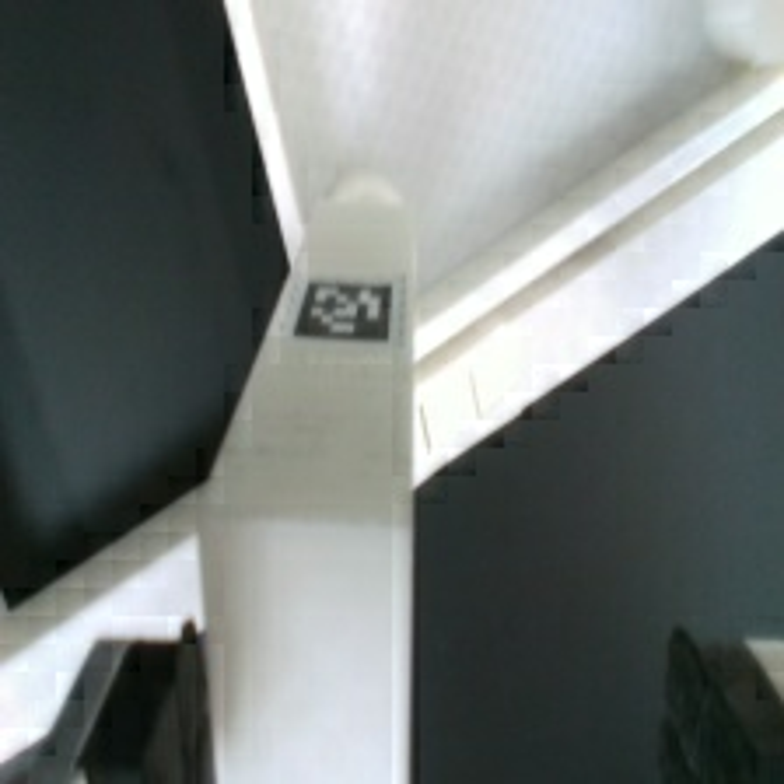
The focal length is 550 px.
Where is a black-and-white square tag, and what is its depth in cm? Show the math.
Pixel: (341, 313)
Edge pixels: (302, 309), (390, 309)
Span in the image = 390 - 302 = 88 px
True span: about 2.0 cm
Distance = focal length * true span / span in the image = 550 * 2.0 / 88 = 12.5 cm
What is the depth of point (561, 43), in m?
0.22
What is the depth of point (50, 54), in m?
0.19
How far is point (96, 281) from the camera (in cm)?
20.5
